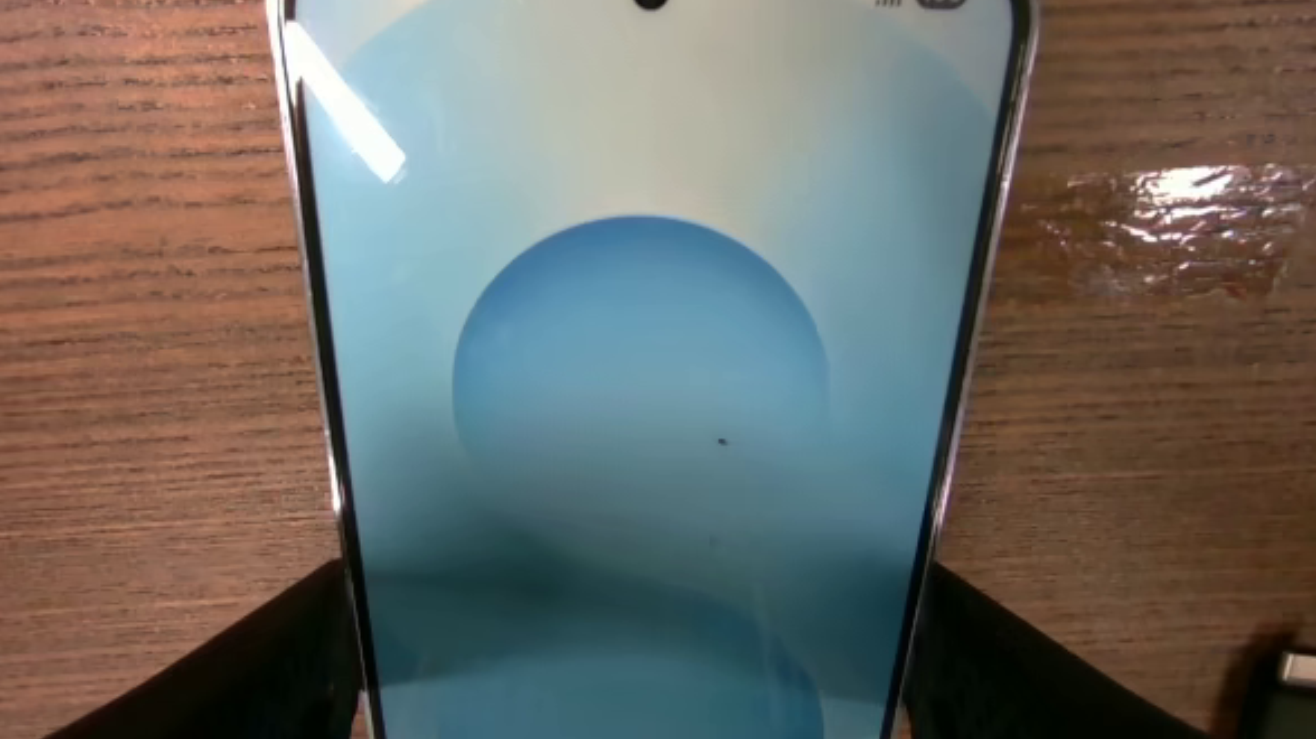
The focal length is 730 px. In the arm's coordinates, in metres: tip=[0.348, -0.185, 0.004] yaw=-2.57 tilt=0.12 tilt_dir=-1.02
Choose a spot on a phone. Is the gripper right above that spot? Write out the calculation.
Phone: at (650, 146)
Where the gripper would land: (631, 599)
Gap right in the image ≈ 0.002 m
Gap up in the image ≈ 0.058 m
Image right, in the arm's axes = (cos(yaw), sin(yaw)) = (cos(-2.57), sin(-2.57)) = (-0.841, -0.541)
Image up, in the arm's axes = (-sin(yaw), cos(yaw)) = (0.541, -0.841)
Move = gap right × image right + gap up × image up = 0.002 × (-0.841, -0.541) + 0.058 × (0.541, -0.841) = (0.030, -0.050) m
Target = tip + move = (0.348, -0.185) + (0.030, -0.050) = (0.378, -0.235) m
Distance to move = √(0.030² + (-0.050)²) = 0.058 m
Lined up (within 0.02 m)? 0.058 ≥ 0.02, so no
